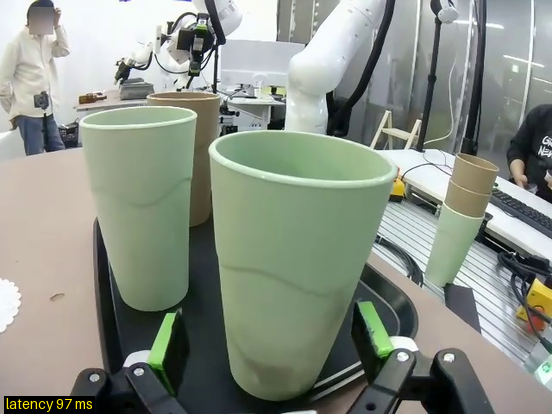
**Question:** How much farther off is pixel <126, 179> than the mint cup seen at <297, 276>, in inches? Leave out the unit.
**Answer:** 2.3

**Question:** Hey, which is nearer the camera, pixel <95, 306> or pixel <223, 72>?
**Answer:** pixel <95, 306>

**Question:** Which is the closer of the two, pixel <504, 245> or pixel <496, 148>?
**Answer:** pixel <504, 245>

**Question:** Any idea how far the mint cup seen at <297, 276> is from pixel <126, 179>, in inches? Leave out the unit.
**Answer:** 5.0

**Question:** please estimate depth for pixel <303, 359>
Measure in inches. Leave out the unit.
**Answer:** 6.3

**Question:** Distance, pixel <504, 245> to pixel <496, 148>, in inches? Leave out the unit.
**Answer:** 76.4

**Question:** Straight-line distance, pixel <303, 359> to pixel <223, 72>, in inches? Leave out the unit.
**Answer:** 90.2

